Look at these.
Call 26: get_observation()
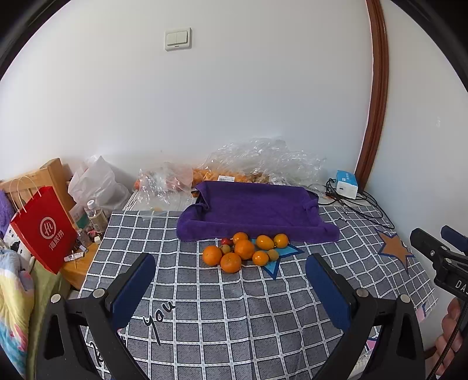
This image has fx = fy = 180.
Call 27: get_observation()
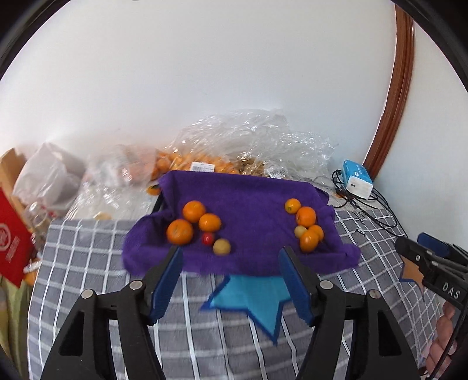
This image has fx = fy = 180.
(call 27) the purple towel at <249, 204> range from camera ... 0.37m.
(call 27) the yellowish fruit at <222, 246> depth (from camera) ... 0.25m.
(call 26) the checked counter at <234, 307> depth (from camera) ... 0.27m.
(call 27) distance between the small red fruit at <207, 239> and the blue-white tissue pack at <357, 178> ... 0.46m.
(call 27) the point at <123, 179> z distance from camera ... 0.32m.
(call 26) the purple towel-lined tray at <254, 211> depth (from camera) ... 0.50m.
